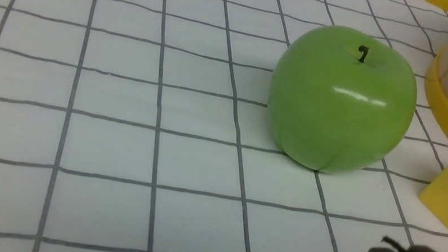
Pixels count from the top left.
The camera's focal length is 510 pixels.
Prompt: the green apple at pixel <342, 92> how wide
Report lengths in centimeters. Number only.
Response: 7.4

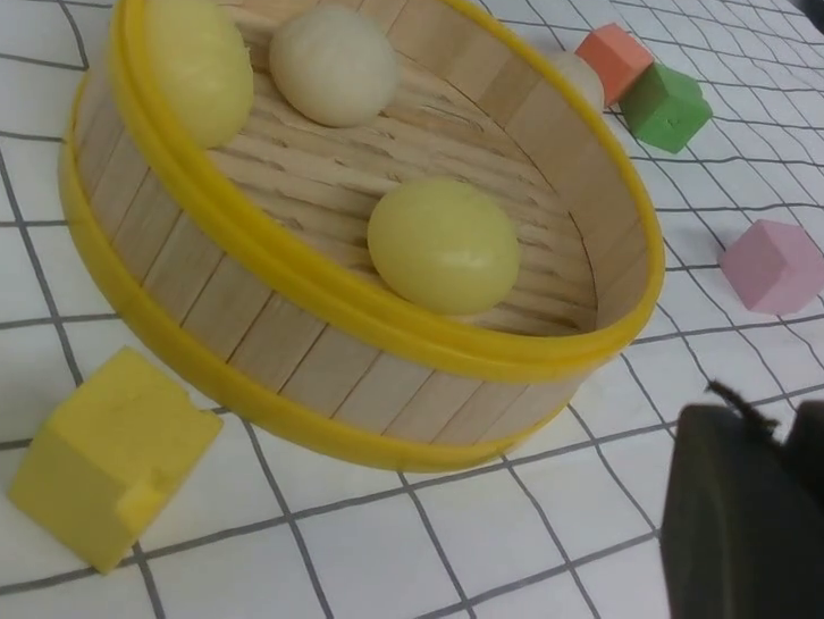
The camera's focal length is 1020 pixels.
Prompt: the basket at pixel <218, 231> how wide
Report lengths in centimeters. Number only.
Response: 18.6

